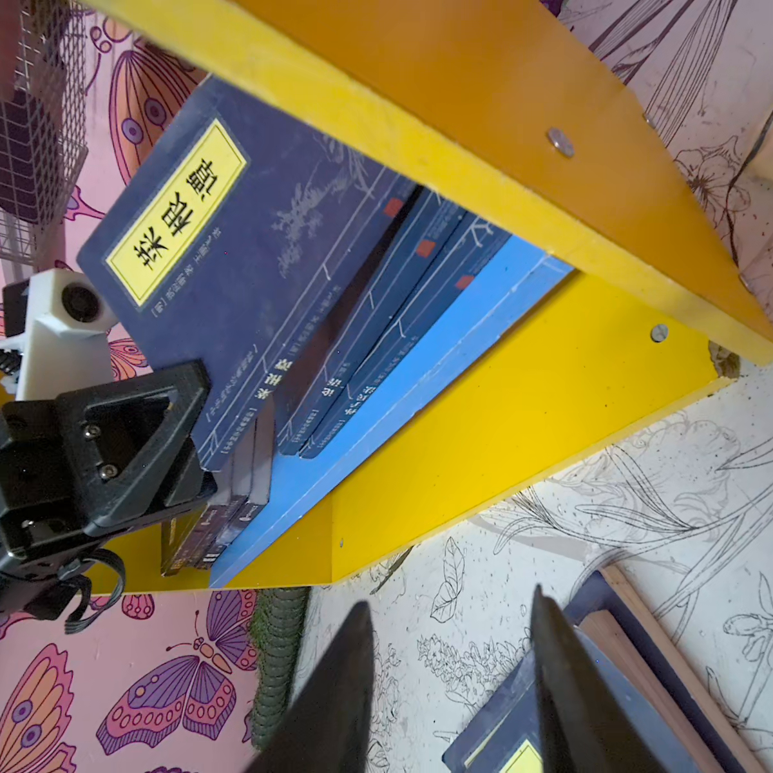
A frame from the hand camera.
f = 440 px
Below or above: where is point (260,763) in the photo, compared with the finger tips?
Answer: In the photo, point (260,763) is below the finger tips.
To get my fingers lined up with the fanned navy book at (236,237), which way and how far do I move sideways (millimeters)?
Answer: About 95 mm to the left, I think.
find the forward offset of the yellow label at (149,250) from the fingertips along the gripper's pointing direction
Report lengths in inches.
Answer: 6.3 in.
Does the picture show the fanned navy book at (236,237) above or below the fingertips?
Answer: The fanned navy book at (236,237) appears above the fingertips in the picture.
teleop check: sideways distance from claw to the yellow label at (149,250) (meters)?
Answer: About 0.146 m to the left, I think.
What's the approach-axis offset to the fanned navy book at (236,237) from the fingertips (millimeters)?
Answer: Estimated 144 mm.
